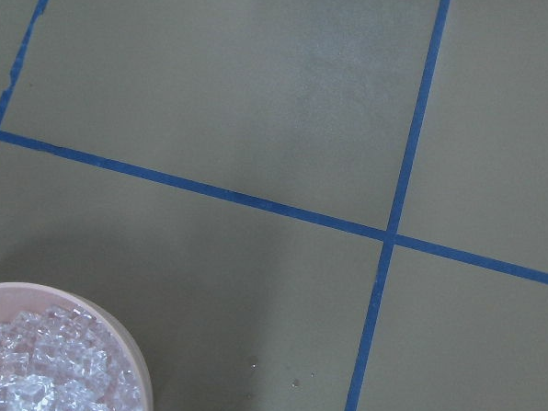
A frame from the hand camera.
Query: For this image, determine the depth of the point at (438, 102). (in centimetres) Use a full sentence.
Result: In this image, the depth of the point at (438, 102) is roughly 42.4 cm.
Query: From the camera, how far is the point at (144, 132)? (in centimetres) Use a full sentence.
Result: The camera sees the point at (144, 132) at a depth of 42.3 cm.
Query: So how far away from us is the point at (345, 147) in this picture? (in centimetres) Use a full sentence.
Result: The image puts the point at (345, 147) at a depth of 41.9 cm.
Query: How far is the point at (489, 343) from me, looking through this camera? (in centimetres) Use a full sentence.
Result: The range from the camera to the point at (489, 343) is 39.1 cm.
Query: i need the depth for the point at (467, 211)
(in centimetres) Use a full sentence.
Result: The distance from the camera to the point at (467, 211) comes out to 40.8 cm.
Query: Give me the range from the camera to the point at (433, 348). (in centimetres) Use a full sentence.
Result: The estimated depth of the point at (433, 348) from the camera is 39.1 cm.
